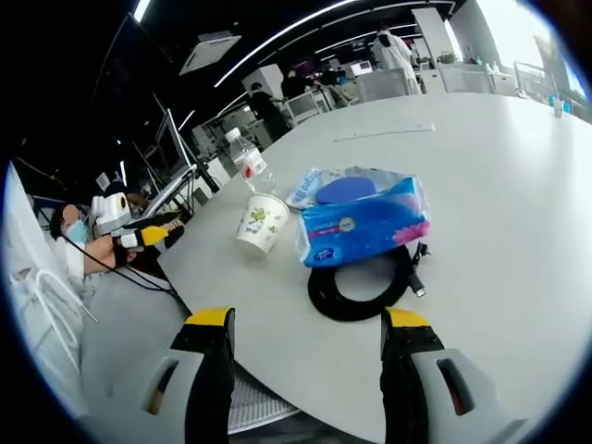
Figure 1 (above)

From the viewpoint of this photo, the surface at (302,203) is 13 inches away.
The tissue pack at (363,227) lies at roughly 8 inches from the camera.
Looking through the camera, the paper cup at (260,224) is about 11 inches away.
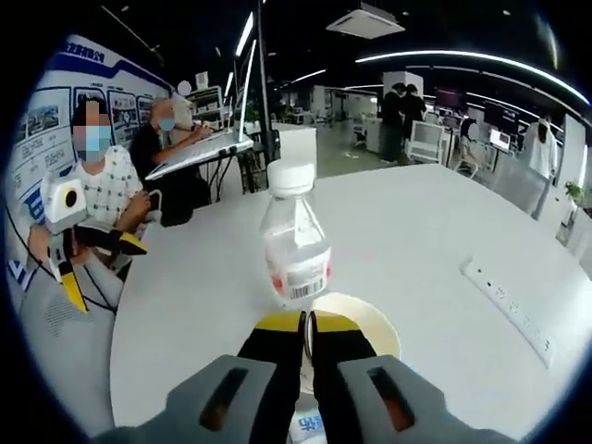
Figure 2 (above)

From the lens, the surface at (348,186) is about 21 inches away.
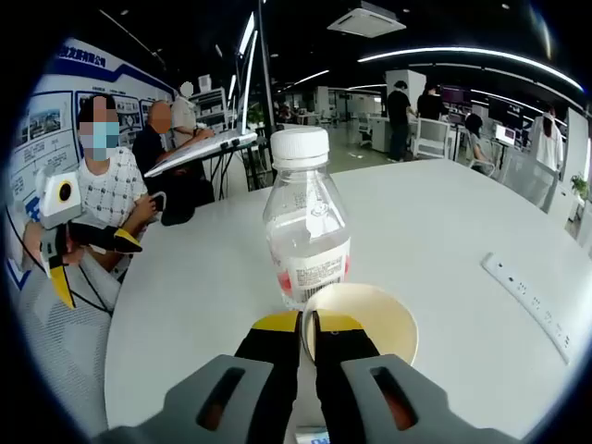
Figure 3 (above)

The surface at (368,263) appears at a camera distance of 10 inches.
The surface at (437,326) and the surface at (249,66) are 20 inches apart.
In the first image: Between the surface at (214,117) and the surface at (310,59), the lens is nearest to the surface at (310,59).
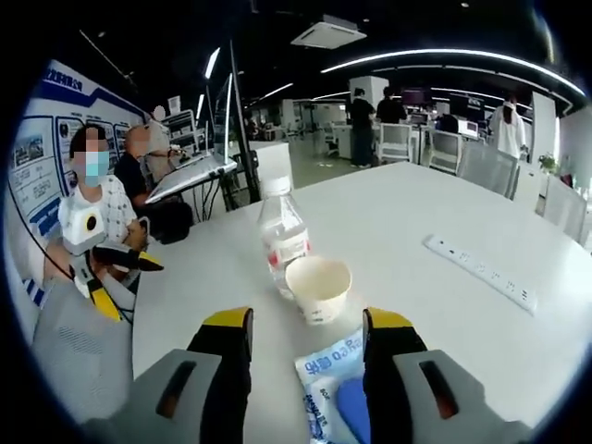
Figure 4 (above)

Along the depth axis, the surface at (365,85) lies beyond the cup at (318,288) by 152 inches.
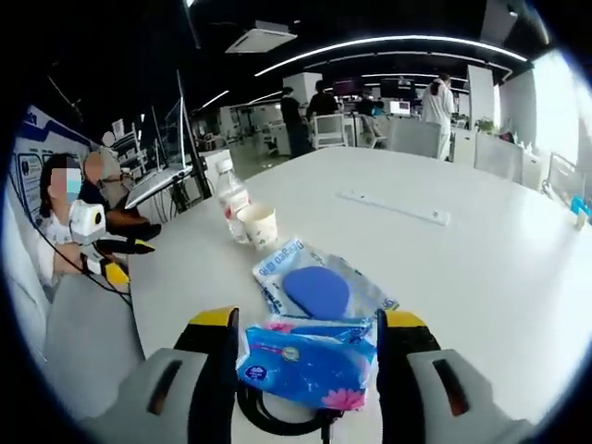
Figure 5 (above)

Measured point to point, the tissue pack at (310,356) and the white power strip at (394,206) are 15 inches apart.
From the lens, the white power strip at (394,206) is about 17 inches away.
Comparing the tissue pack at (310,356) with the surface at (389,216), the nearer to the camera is the tissue pack at (310,356).
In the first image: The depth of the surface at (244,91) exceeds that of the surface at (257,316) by 164 inches.
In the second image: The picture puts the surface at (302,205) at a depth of 5 inches.
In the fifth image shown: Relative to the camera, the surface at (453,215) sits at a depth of 15 inches.
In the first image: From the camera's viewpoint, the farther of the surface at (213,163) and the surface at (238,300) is the surface at (213,163).
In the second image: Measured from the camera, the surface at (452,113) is 80 inches away.
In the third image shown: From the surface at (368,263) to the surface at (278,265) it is 6 inches.
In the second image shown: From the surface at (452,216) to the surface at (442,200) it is 4 inches.
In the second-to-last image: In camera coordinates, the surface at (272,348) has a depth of 8 inches.
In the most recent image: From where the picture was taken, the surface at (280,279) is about 11 inches away.
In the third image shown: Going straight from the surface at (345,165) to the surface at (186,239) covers 113 inches.
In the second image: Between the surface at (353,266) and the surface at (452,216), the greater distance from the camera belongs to the surface at (452,216).
